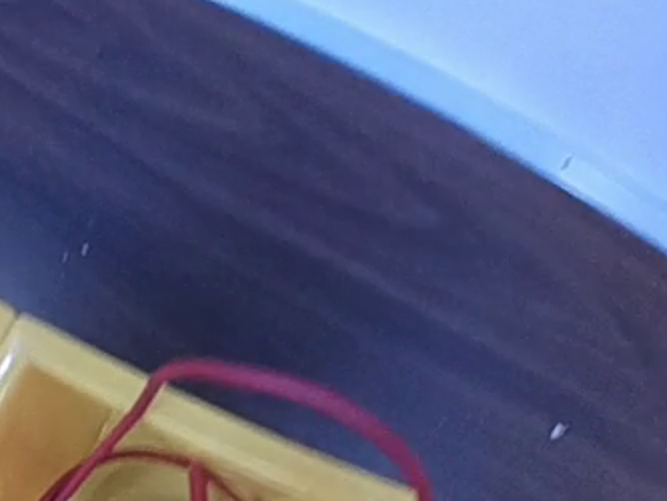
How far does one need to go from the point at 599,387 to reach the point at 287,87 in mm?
188

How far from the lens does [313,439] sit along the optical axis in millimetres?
236

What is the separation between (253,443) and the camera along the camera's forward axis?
0.526ft

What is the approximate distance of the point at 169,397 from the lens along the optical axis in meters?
0.164

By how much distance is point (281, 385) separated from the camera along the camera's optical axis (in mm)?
239

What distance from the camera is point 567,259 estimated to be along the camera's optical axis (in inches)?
10.77

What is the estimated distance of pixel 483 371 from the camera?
0.250 m

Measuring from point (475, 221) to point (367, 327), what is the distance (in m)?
0.066

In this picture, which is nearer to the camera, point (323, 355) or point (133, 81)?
point (323, 355)

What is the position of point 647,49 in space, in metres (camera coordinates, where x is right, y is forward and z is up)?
(0.126, 0.245, 0.081)

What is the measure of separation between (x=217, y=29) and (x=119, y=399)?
21.7 cm

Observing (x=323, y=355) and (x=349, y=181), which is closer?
(x=323, y=355)

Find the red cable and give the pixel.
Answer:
(309, 403)

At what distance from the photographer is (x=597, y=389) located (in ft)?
0.815

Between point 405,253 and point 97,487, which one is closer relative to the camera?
point 97,487

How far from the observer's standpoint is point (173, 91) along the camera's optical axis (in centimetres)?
30.3

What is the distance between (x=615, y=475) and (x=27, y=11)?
14.14 inches

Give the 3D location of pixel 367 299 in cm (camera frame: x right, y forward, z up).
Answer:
(1.3, 26.1, -1.9)
